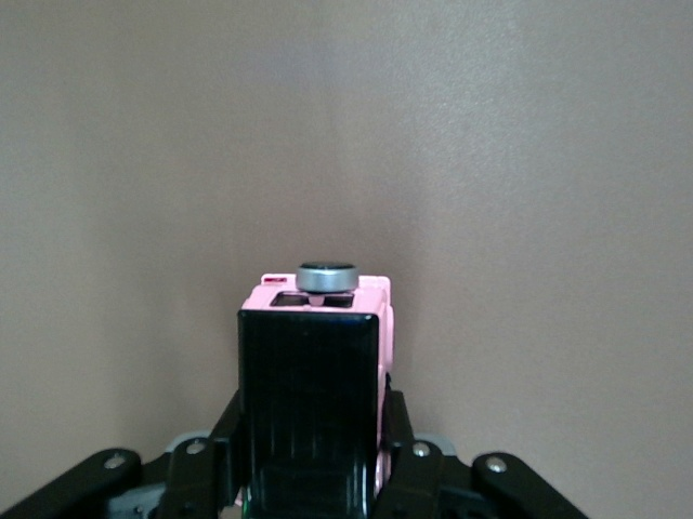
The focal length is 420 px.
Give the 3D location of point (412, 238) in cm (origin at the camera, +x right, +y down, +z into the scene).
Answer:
(2.6, -0.9, 17.2)

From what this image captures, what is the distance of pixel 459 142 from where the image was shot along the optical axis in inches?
6.58

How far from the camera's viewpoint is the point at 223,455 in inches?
4.72

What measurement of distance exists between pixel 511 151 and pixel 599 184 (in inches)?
1.46

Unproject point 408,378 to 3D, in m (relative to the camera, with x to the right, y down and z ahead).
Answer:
(0.025, 0.050, 0.177)

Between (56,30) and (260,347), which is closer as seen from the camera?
(260,347)

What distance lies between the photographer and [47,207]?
181mm

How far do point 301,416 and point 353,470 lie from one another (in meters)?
0.022

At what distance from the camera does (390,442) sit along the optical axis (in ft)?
0.400

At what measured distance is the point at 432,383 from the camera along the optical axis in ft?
0.580

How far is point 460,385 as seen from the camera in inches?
6.94

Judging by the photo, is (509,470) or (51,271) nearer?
(509,470)

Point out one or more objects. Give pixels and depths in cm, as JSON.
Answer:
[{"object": "grey round knob", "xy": [327, 278], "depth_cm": 13.2}]

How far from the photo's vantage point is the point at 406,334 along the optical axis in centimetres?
17.6

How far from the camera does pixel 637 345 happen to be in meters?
0.170

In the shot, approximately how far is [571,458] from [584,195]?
0.364ft

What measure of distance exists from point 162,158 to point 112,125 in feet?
0.085
